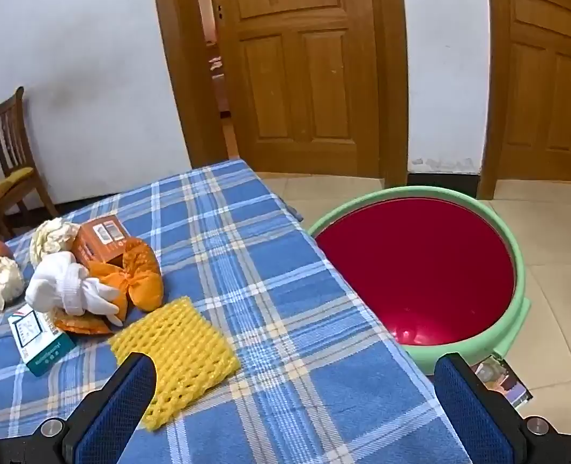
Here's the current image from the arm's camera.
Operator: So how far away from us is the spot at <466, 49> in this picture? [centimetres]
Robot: That's 102.6 centimetres.
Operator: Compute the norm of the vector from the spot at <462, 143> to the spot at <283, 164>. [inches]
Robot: 36.6 inches
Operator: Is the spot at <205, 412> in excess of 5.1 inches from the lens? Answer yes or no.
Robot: Yes
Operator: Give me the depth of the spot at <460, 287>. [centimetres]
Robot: Somewhere near 40.3 centimetres.
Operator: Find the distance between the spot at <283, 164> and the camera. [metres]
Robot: The camera is 1.776 metres from the spot at <283, 164>.
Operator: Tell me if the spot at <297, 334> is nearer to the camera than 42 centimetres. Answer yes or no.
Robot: Yes
